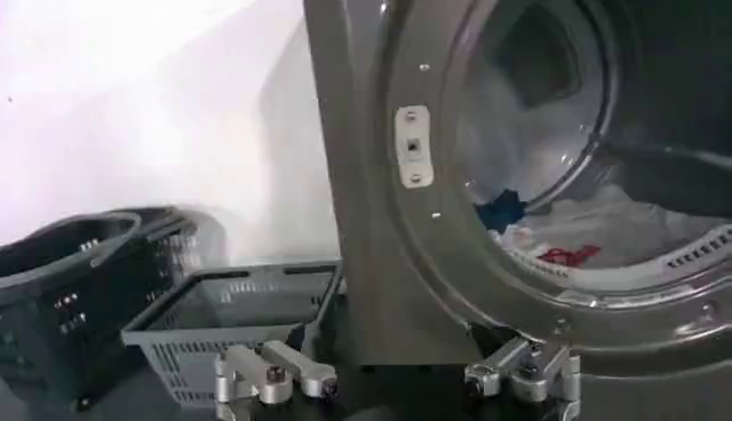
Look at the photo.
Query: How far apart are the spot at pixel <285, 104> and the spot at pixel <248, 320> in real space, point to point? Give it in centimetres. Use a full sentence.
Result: A string stretched from the spot at pixel <285, 104> to the spot at pixel <248, 320> would measure 6.7 centimeters.
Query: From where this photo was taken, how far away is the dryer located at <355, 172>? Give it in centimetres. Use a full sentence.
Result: The picture puts the dryer located at <355, 172> at a depth of 4.4 centimeters.
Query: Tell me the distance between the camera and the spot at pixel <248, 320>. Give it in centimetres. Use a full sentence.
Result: In this image, the depth of the spot at pixel <248, 320> is roughly 11.1 centimeters.
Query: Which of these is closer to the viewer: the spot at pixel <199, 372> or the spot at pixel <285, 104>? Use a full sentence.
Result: The spot at pixel <199, 372> and the spot at pixel <285, 104> differ in depth, and the closer of them is the spot at pixel <199, 372>.
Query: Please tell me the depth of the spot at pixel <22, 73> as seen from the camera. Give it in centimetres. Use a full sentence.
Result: From the lens, the spot at pixel <22, 73> is about 11.9 centimeters away.
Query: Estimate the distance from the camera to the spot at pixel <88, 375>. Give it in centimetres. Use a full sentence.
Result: The distance between the lens and the spot at pixel <88, 375> is 10.0 centimeters.
